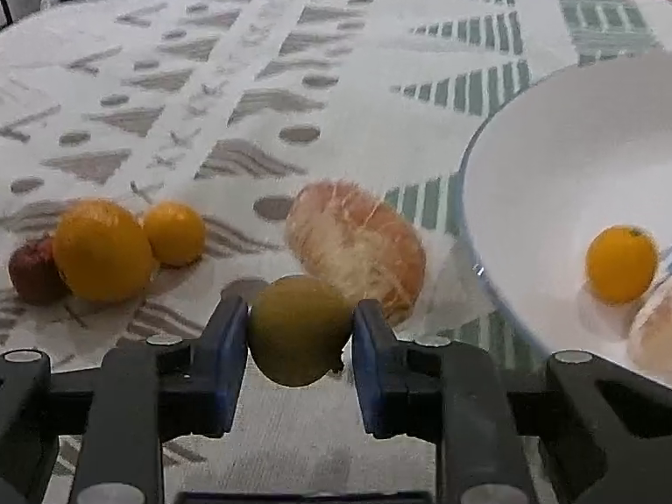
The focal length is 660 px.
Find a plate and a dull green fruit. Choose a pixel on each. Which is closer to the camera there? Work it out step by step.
Plate: pixel (662, 144), depth: about 24.8 cm
Dull green fruit: pixel (302, 322), depth: about 12.5 cm
Compare the depths: 12.5 < 24.8
Closer to the camera: dull green fruit
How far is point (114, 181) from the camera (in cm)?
29.4
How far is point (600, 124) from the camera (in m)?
0.250
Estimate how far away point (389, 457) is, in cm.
16.6
